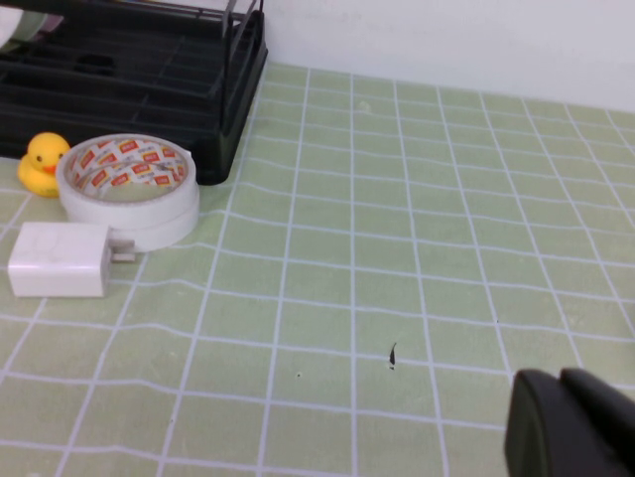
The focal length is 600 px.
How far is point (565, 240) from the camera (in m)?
0.494
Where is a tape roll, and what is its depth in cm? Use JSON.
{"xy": [104, 168], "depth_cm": 44.9}
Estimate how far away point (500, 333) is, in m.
0.410
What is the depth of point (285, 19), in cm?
65.6
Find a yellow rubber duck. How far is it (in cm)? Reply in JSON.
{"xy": [47, 148], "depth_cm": 42.8}
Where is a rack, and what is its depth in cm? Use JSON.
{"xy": [169, 72], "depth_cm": 58.7}
